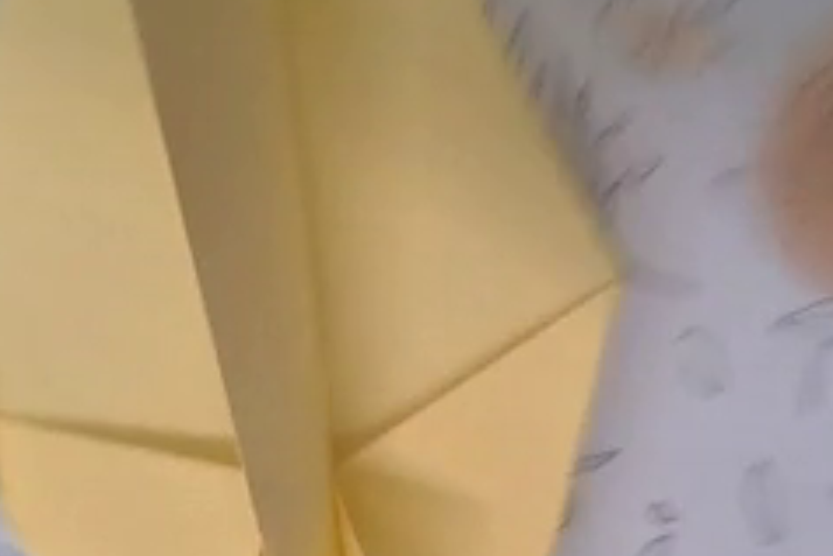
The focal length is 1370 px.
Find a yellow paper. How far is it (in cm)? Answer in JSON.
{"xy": [281, 295], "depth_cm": 19.2}
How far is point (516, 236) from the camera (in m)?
0.197
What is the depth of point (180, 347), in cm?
20.3
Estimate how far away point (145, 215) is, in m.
0.200
